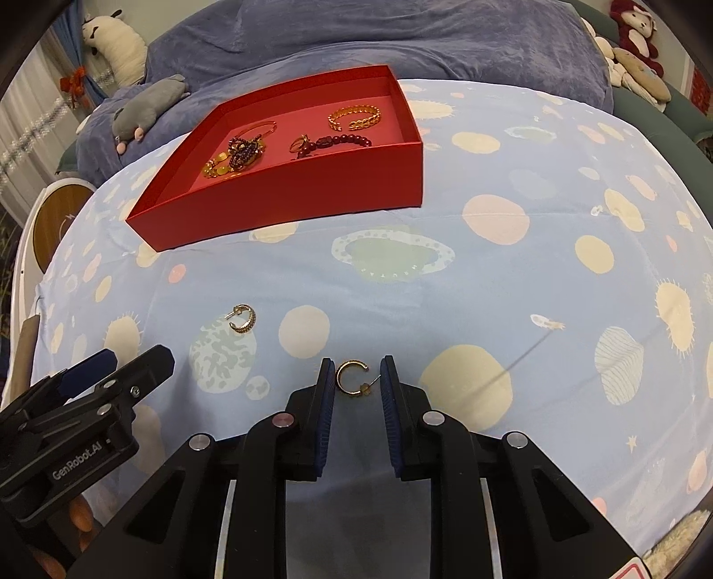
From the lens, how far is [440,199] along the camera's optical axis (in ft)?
0.588

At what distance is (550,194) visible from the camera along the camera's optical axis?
0.169 m

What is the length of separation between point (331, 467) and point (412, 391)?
0.190ft

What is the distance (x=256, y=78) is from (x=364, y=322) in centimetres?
102.2

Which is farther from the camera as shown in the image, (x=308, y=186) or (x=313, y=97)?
(x=313, y=97)

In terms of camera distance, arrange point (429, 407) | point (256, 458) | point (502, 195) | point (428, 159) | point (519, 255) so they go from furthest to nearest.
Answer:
point (428, 159) → point (502, 195) → point (519, 255) → point (429, 407) → point (256, 458)

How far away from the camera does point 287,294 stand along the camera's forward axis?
16.1 centimetres

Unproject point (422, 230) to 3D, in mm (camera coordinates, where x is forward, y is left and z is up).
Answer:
(168, -41, 44)

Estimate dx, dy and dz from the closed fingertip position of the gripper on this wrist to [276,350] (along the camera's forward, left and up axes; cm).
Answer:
(1.6, 4.5, 0.9)

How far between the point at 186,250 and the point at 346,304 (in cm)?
15.5

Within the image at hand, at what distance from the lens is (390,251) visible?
16.4 cm

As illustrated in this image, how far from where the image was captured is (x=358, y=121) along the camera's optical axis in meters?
0.240

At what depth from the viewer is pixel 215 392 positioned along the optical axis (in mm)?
137

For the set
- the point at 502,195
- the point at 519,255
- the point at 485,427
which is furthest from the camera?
the point at 502,195

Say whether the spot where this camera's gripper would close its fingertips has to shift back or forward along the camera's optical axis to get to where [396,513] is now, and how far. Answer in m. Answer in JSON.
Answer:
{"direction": "back", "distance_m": 0.034}

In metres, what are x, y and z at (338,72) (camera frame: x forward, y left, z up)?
(0.262, 0.025, 0.288)

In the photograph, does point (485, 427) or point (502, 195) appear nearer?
point (485, 427)

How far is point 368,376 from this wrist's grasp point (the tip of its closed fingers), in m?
0.004

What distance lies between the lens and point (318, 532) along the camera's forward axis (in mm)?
94

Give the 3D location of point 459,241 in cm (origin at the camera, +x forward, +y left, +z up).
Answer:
(15.9, -6.2, 3.6)

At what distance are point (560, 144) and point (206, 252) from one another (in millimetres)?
367

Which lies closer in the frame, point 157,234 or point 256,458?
point 256,458

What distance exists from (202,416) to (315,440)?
0.102 m

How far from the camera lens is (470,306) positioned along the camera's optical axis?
0.454 ft

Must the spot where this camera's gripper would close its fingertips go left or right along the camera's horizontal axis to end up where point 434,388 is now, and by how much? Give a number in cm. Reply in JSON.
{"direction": "right", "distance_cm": 3.5}

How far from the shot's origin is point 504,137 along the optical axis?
0.705 ft

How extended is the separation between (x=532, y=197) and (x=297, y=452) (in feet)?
0.716
